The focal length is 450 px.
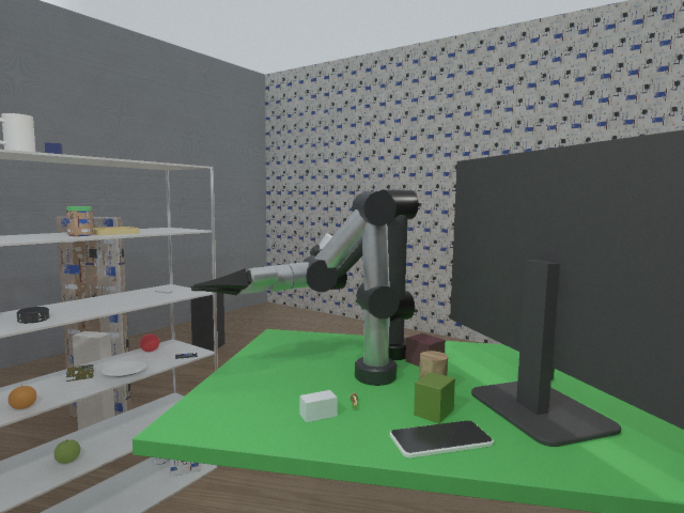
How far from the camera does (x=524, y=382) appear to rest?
825mm

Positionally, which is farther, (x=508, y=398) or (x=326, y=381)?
(x=326, y=381)

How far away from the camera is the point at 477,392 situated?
0.884 m

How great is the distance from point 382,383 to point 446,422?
181 millimetres

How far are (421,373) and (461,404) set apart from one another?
0.311 feet

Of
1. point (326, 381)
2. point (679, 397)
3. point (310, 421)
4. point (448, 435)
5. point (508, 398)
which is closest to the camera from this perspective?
point (679, 397)

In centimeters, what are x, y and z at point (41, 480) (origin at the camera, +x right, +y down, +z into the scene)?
(-96.8, 72.0, 144.3)

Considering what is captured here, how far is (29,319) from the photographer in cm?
138.1

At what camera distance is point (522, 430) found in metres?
0.754

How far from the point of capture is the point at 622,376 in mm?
663

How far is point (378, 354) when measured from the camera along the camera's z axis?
94.4cm

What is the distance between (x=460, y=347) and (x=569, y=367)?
1.430 feet

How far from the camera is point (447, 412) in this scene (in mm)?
803

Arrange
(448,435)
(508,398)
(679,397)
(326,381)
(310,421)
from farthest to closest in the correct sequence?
(326,381) > (508,398) > (310,421) > (448,435) > (679,397)

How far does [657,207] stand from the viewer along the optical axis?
605 millimetres

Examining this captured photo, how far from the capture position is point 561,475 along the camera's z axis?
2.091 ft

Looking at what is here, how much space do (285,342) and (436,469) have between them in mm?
637

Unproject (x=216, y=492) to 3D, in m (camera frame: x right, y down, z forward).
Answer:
(-0.505, 0.947, 1.804)

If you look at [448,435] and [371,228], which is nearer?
[448,435]

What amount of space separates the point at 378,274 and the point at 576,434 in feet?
1.447

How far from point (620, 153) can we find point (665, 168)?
74 mm

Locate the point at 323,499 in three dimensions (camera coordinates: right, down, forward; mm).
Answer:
(-74, 957, 1767)

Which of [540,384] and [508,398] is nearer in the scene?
[540,384]
